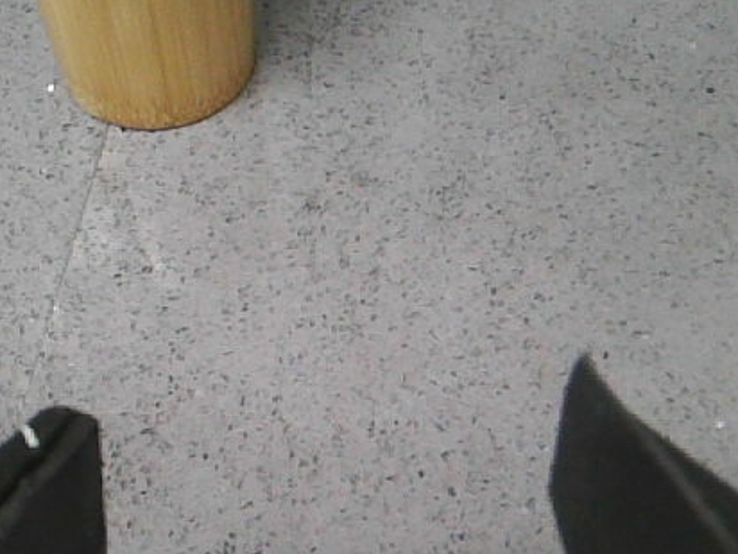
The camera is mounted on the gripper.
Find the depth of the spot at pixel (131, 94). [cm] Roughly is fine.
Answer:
32
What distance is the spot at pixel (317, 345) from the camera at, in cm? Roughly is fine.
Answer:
30
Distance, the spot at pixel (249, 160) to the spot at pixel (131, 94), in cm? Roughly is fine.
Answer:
5
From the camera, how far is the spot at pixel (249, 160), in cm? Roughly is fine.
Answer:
33
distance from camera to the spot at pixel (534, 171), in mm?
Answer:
338
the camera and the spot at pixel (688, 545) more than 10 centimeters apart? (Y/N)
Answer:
N
